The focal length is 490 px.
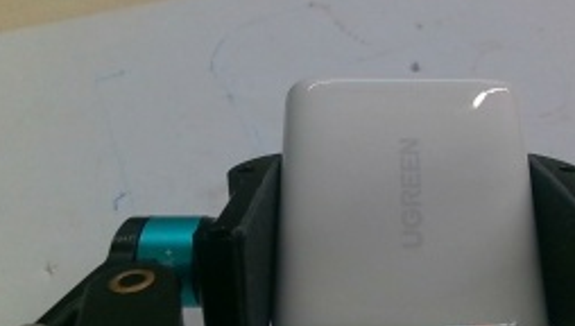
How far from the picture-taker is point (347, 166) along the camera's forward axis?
0.314 ft

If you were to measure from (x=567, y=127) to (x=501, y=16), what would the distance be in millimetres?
83

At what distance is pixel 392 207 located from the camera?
9.0cm

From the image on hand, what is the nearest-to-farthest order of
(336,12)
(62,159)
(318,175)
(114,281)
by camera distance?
(114,281) → (318,175) → (62,159) → (336,12)

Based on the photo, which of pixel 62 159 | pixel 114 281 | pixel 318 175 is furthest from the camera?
pixel 62 159

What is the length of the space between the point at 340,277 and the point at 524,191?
1.54 inches

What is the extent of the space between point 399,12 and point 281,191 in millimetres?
203

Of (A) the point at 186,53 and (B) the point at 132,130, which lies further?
(A) the point at 186,53

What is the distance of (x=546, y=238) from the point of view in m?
0.08

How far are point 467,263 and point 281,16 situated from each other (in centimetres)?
20.8

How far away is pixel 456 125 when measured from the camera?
0.10 metres

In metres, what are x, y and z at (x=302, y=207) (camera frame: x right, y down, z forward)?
(0.003, 0.008, 0.094)

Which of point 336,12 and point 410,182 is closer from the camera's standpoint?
point 410,182

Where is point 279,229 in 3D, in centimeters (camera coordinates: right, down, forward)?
(-0.1, 1.3, 9.4)

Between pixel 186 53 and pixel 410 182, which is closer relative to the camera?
pixel 410 182

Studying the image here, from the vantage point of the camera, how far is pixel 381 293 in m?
0.09

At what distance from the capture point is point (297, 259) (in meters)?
0.09

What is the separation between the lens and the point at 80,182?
0.21 metres

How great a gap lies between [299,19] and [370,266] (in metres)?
0.20

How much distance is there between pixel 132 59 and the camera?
0.25 metres

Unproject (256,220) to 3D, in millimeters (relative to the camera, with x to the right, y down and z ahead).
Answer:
(-5, 10, 83)

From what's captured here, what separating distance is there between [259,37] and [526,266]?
20.0 centimetres

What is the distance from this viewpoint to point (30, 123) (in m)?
0.22
